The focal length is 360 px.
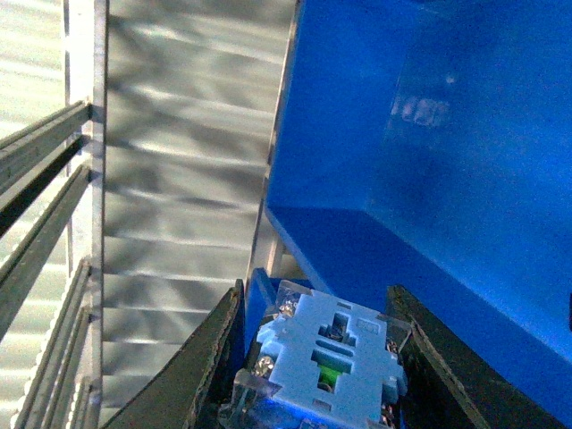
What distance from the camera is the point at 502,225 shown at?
378 mm

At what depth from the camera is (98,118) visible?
1.051 metres

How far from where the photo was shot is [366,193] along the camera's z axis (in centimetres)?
63.1

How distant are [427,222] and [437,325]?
1.438 ft

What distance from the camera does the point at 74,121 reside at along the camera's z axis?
0.819 metres

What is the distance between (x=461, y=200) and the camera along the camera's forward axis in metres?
0.433

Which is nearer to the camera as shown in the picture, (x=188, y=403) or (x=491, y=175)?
(x=188, y=403)

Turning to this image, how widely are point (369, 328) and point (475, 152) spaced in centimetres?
41.1

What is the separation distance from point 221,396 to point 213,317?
0.016 meters

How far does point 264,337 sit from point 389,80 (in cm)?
57.5

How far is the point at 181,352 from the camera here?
0.229 ft

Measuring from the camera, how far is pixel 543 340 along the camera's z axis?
326 mm

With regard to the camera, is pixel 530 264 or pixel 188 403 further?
pixel 530 264

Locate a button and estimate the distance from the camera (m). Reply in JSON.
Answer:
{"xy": [322, 358], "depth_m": 0.072}

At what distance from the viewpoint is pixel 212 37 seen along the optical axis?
3.691 feet

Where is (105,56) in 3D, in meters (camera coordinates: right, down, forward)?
(-0.517, -0.464, 1.007)

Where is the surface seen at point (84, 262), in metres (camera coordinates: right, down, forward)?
(-0.695, 0.148, 1.217)

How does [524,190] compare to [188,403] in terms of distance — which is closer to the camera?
[188,403]
